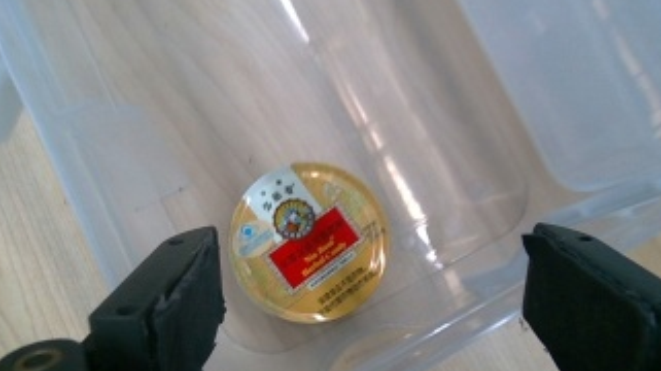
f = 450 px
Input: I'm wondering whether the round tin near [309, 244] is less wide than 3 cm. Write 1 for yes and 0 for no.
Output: 0
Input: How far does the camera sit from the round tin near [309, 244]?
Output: about 0.194 m
